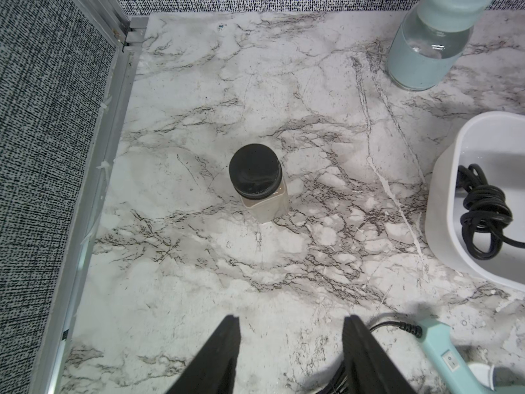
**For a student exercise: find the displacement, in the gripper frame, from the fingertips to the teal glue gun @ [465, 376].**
I'd say 17.0 centimeters right, 14.7 centimeters down and 5.4 centimeters forward.

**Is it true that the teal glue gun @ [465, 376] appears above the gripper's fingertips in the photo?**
No.

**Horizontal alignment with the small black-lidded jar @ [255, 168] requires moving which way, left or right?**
Confirmed: left.

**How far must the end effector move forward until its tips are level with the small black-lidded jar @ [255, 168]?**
About 10.7 centimeters along the axis.

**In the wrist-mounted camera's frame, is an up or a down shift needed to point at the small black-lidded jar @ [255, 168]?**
That's a move up.

